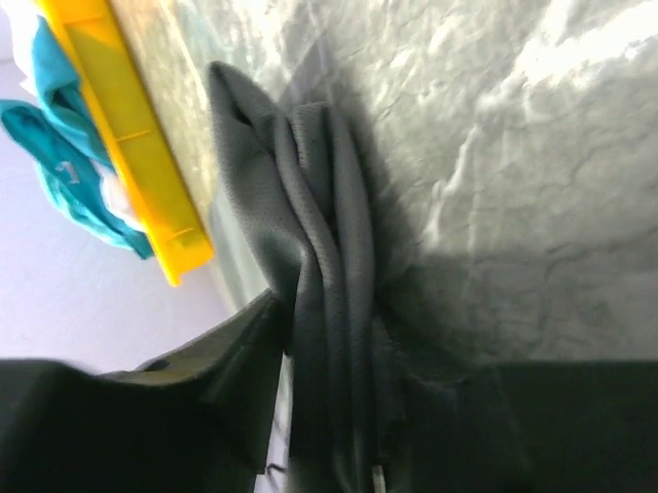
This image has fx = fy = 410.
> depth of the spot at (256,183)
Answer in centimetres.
about 11 centimetres
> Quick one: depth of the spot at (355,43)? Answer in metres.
about 0.10 metres
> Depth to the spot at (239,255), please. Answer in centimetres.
about 36 centimetres
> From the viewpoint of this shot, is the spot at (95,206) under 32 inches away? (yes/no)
yes
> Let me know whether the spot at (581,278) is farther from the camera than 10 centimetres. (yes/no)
no
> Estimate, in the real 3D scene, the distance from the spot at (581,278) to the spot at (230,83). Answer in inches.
about 4 inches
